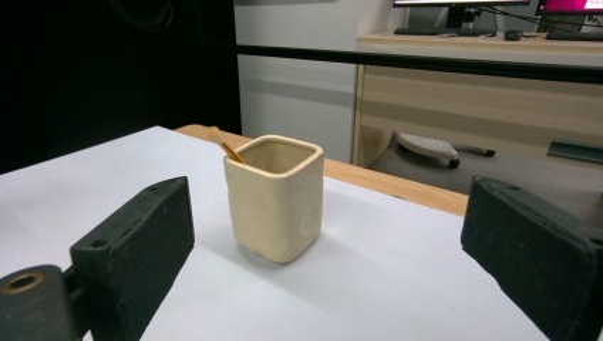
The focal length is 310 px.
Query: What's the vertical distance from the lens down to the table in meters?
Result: 0.229 m
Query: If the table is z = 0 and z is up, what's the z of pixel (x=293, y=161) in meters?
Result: 0.084 m
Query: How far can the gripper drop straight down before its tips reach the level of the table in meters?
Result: 0.172 m
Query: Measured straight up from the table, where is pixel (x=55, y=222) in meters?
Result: 0.000 m
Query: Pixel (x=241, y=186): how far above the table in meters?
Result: 0.086 m
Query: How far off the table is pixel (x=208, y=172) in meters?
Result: 0.000 m
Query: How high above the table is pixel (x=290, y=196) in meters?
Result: 0.084 m
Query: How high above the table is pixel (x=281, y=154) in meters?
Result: 0.089 m
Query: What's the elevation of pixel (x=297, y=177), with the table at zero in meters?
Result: 0.099 m
